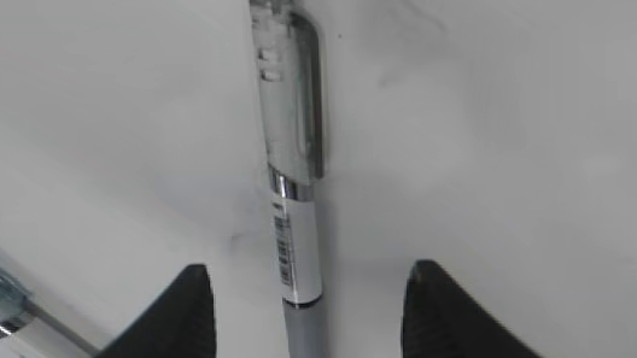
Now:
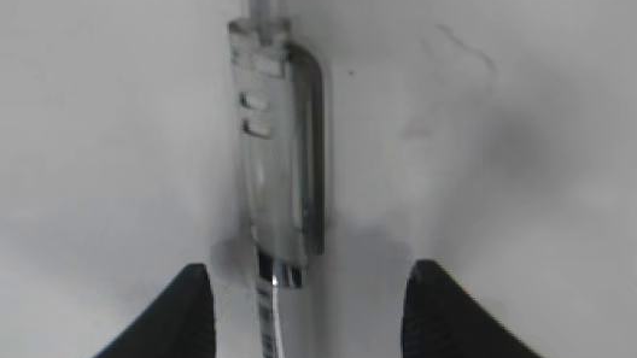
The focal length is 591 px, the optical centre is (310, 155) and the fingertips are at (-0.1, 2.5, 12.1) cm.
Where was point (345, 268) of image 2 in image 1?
[342, 192]
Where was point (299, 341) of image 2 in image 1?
[307, 246]
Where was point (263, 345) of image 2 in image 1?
[278, 249]
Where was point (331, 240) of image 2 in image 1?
[330, 166]
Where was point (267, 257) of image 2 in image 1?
[280, 177]
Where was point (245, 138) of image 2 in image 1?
[262, 83]
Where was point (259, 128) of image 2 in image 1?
[273, 75]
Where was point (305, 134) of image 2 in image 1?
[307, 83]
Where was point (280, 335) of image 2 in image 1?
[291, 241]
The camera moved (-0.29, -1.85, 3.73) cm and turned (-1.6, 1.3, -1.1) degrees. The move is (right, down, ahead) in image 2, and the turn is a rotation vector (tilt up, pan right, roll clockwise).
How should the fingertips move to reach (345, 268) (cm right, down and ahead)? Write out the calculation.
In image 1: (342, 192)
Lens distortion: small
Corrected for the turn = (342, 192) rotated by (1.6, -1.3, 1.1) degrees = (328, 176)
Disparity in y = 176 - 268 = -92 px
Pixels from centre = 176 - 155 = 21 px
Depth = (focal length * move down - pixels from centre * move ahead) / disparity = (591 * (-1.85) - 21 * 3.73) / (-92) = (-1093.35 - 78.33) / (-92) = -1171.68 / (-92) = 12.7 cm
Right of the camera = (x - centre x) * depth / focal length = (345 - 310) * 12.7 / 591 = 0.8 cm
Down from the camera = (y - centre y) * depth / focal length = (268 - 155) * 12.7 / 591 = 2.4 cm
Offset = (right, down, depth) - fingertips = (0.8, 2.4, 12.7) - (-0.1, 2.5, 12.1) = (0.9, -0.1, 0.6) cm
Between the fingers? maybe
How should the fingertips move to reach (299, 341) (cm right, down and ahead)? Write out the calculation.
In image 1: (307, 246)
Lens distortion: small
Corrected for the turn = (307, 246) rotated by (1.6, -1.3, 1.1) degrees = (292, 229)
Disparity in y = 229 - 341 = -112 px
Pixels from centre = 229 - 155 = 74 px
Depth = (focal length * move down - pixels from centre * move ahead) / disparity = (591 * (-1.85) - 74 * 3.73) / (-112) = (-1093.35 - 276.02) / (-112) = -1369.37 / (-112) = 12.2 cm
Right of the camera = (x - centre x) * depth / focal length = (299 - 310) * 12.2 / 591 = -0.2 cm
Down from the camera = (y - centre y) * depth / focal length = (341 - 155) * 12.2 / 591 = 3.8 cm
Offset = (right, down, depth) - fingertips = (-0.2, 3.8, 12.2) - (-0.1, 2.5, 12.1) = (-0.1, 1.3, 0.1) cm
Between the fingers? maybe
